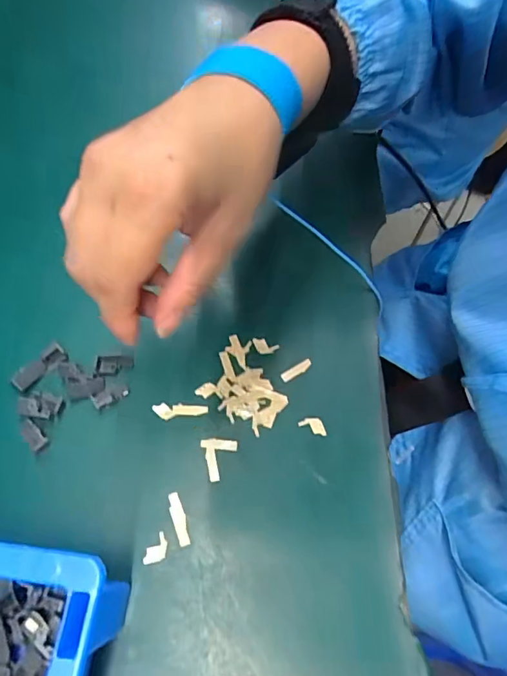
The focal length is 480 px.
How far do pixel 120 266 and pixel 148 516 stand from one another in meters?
0.16

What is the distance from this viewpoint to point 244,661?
246mm

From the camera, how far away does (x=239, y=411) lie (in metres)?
0.30

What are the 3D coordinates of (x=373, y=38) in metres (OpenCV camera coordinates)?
(0.062, -0.154, 0.245)

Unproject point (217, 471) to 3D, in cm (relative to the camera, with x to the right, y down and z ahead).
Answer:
(-2.1, 8.0, 28.3)

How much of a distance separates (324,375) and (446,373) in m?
0.08

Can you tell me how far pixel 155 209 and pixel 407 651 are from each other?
0.26 metres

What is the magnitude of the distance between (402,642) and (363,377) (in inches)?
5.84

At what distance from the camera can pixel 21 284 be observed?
33.9 cm

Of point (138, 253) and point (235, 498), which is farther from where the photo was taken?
point (235, 498)

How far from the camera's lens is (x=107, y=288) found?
7.24 inches

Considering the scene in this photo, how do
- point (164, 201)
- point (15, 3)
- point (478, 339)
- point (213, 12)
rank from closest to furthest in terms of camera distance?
point (164, 201) → point (478, 339) → point (213, 12) → point (15, 3)

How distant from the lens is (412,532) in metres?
0.37

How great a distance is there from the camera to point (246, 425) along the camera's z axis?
0.29 metres

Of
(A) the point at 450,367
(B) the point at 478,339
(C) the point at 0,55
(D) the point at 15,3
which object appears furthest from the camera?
(C) the point at 0,55

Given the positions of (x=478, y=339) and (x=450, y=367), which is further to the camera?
(x=450, y=367)

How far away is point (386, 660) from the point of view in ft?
0.82

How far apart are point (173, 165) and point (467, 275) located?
0.18 meters

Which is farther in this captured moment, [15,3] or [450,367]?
[15,3]

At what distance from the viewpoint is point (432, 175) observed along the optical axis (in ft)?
2.21

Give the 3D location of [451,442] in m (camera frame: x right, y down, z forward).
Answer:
(0.139, 0.074, 0.334)

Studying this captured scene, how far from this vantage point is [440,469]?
338 mm

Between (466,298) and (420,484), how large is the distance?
6.28 inches
